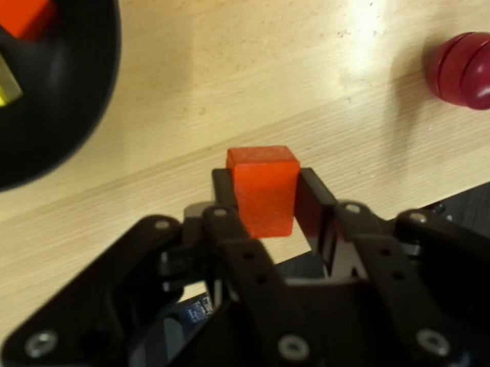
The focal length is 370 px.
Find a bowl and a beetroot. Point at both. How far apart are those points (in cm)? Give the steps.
Bowl: at (60, 127), depth: about 24.0 cm
Beetroot: at (479, 70), depth: about 25.3 cm
Offset in the image plane: about 28.0 cm
Depth offset = 25.3 - 24.0 = 1.3 cm
Straight-line distance = sqrt(offset in the image plane^2 + depth offset^2) = sqrt(28.0^2 + 1.3^2) = 28.0 cm
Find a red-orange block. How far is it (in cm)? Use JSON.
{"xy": [266, 204], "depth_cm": 16.2}
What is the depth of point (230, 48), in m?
0.277
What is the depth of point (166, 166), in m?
0.298
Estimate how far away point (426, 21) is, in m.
0.292
